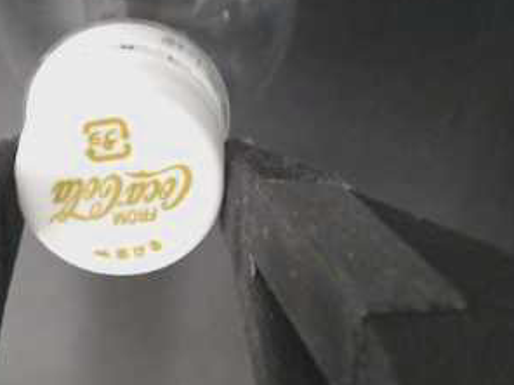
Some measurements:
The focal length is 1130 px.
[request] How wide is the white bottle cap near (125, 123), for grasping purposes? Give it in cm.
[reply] 3.0
